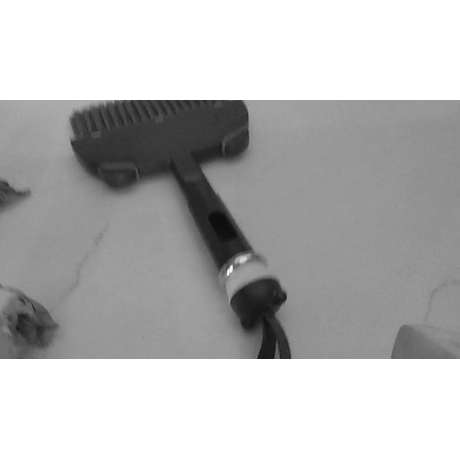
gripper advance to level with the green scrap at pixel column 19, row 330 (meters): 0.08
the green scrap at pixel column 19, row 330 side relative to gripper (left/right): left
